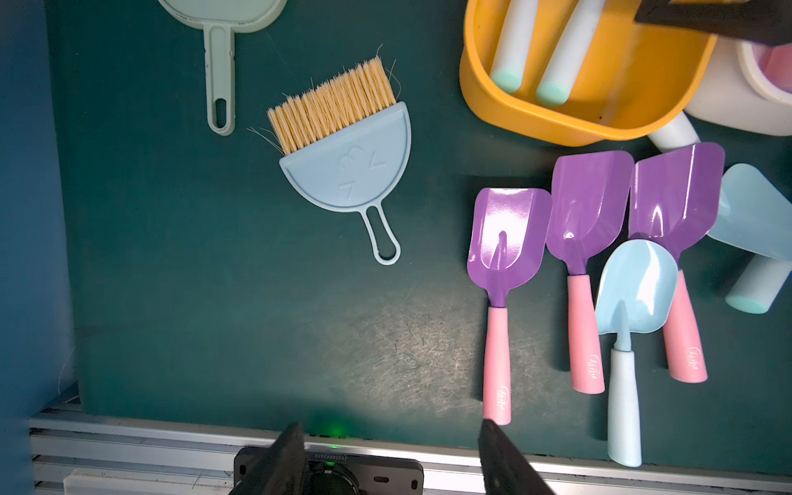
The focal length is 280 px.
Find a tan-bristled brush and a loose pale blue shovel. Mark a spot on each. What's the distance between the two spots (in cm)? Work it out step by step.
Tan-bristled brush: pixel (335, 103), depth ≈ 24.1 cm
Loose pale blue shovel: pixel (638, 286), depth ≈ 26.0 cm
Offset across the image ≈ 31.9 cm
Depth offset = 26.0 - 24.1 = 1.9 cm
Total distance = sqrt(offset across the image^2 + depth offset^2) = sqrt(31.9^2 + 1.9^2) = 32.0 cm
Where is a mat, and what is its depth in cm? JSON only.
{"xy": [214, 321], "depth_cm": 27.6}
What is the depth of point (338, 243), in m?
0.264
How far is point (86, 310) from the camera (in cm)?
27.5
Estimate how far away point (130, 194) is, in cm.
25.8
